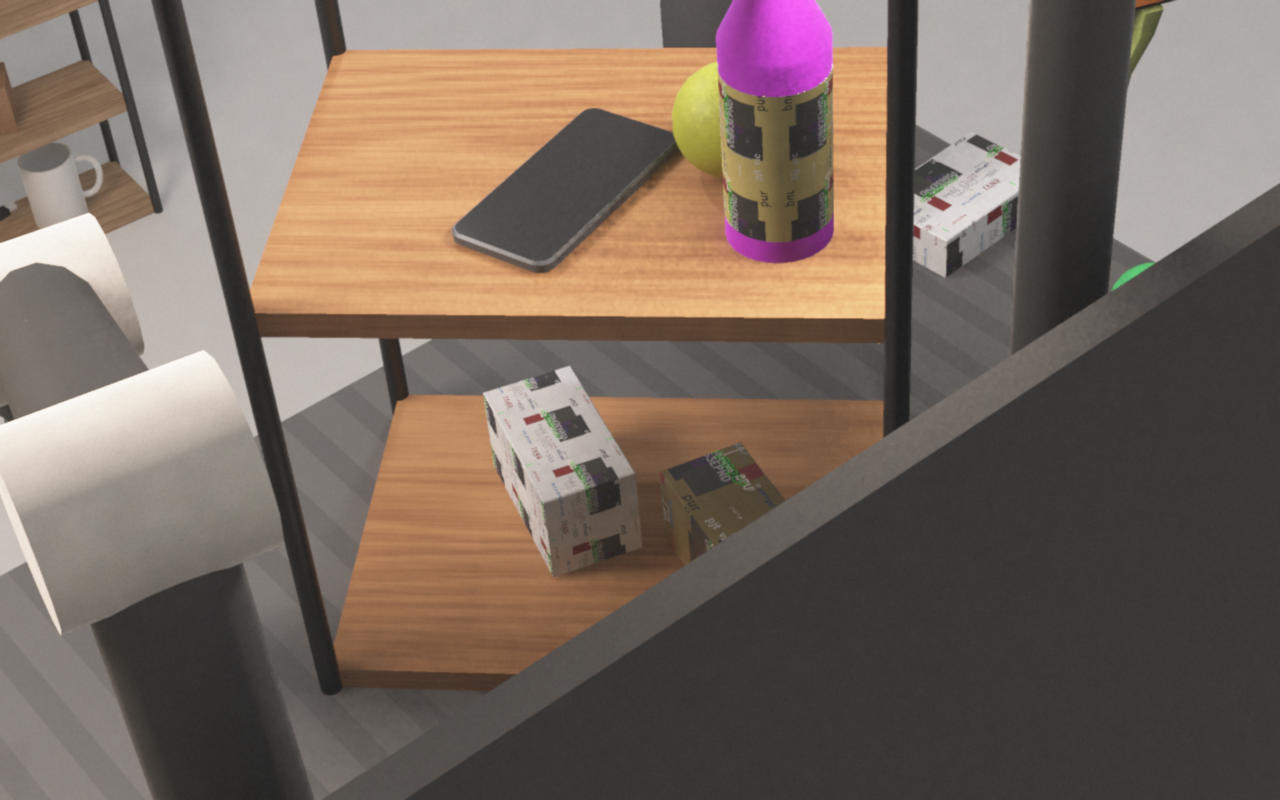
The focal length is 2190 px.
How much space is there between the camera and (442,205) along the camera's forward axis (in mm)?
1291

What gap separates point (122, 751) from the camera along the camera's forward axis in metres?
1.409

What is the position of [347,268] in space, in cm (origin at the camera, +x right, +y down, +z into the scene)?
(-16.7, -7.5, 125.2)

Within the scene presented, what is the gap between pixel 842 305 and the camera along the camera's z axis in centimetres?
119.8

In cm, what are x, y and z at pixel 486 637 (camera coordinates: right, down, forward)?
(-10.1, 15.6, 143.8)

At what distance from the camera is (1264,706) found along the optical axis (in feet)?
4.159

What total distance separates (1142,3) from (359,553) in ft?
2.070

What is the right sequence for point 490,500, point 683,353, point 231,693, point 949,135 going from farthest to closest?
point 949,135 → point 683,353 → point 490,500 → point 231,693

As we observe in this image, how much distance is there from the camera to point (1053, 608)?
1031 mm

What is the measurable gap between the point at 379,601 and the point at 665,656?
657 millimetres

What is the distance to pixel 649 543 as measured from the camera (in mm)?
1493

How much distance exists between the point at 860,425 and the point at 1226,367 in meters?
0.557

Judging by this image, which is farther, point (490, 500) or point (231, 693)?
point (490, 500)

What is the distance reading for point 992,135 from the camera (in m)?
3.378

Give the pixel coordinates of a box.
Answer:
(563,470)

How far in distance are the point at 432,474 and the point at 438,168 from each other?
0.308 m

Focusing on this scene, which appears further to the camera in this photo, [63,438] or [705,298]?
[705,298]

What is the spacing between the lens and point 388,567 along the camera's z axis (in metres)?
1.492
